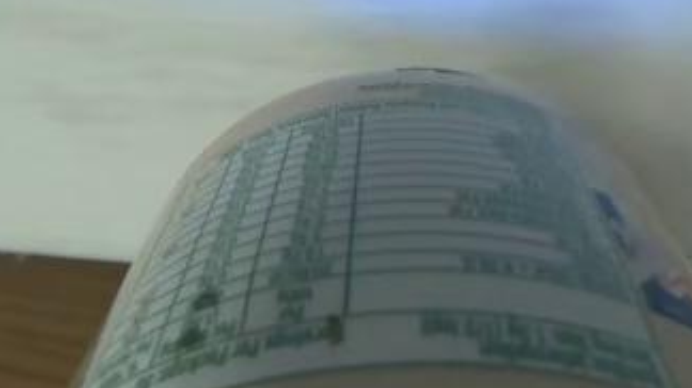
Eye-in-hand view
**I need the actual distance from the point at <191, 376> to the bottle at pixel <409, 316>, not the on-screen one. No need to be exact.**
2 centimetres

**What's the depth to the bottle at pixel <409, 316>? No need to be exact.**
6 centimetres

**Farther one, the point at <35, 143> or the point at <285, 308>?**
The point at <35, 143>

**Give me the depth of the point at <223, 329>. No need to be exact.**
6 centimetres

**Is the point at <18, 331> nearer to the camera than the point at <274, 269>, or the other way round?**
The point at <274, 269>

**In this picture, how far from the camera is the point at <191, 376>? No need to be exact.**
6 centimetres

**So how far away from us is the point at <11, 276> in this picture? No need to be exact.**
28 centimetres

